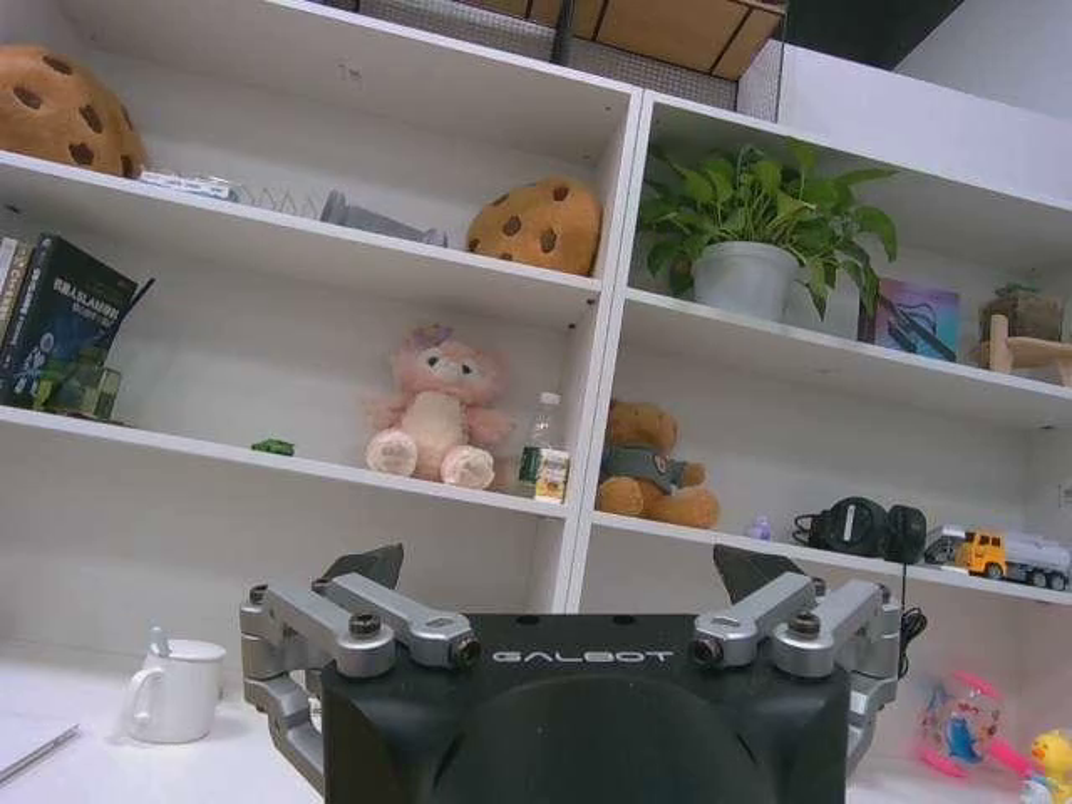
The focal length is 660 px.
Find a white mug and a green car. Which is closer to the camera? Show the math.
White mug: at (173, 687), depth ≈ 74.2 cm
Green car: at (272, 446), depth ≈ 95.5 cm
Depths: 74.2 < 95.5
Closer to the camera: white mug
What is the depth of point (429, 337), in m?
1.106
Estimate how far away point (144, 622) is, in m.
1.049
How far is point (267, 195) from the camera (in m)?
1.169
